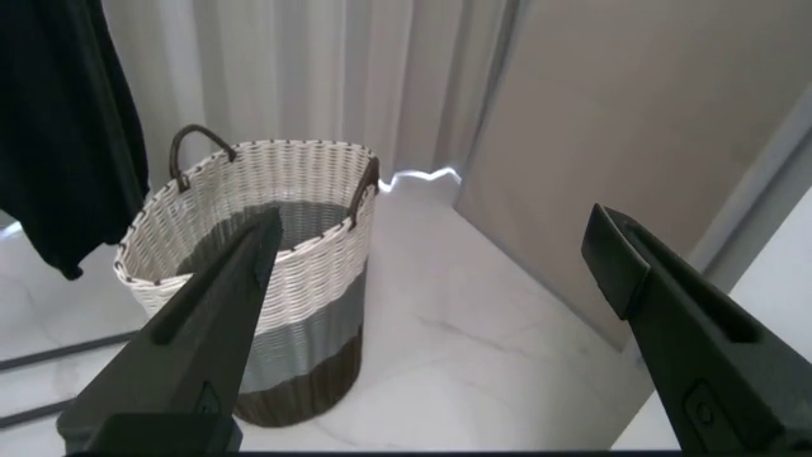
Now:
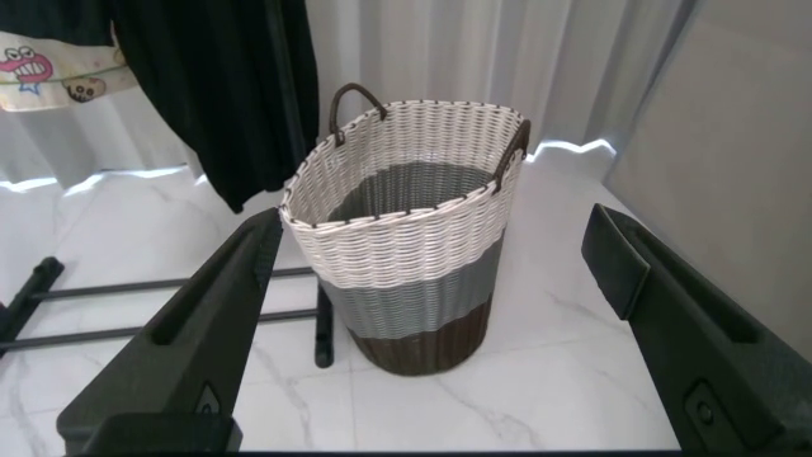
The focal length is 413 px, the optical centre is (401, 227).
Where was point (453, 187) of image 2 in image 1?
[313, 224]
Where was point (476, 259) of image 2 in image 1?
[340, 295]
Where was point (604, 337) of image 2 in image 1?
[468, 349]
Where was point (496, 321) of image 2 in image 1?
[370, 352]
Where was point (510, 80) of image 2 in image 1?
[361, 117]
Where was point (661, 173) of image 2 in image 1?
[498, 196]
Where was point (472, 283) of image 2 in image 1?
[340, 319]
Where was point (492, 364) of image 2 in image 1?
[370, 396]
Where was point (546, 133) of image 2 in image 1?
[398, 165]
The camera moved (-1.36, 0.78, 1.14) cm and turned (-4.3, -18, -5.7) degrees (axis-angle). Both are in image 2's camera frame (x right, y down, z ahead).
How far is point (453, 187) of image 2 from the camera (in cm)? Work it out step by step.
Same point in image 1: (313, 224)
Lens distortion: small
With the camera's turn undone = (313, 224) rotated by (4.3, 18, 5.7) degrees = (446, 191)
Shift in x = 446 - 453 = -7 px, too small to triangulate
Estimated depth ≈ 96.9 cm
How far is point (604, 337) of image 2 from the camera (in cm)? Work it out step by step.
Same point in image 1: (468, 349)
Lens distortion: small
With the camera's turn undone = (468, 349) rotated by (4.3, 18, 5.7) degrees = (597, 340)
Shift in x = 597 - 604 = -7 px, too small to triangulate
Estimated depth ≈ 93.9 cm
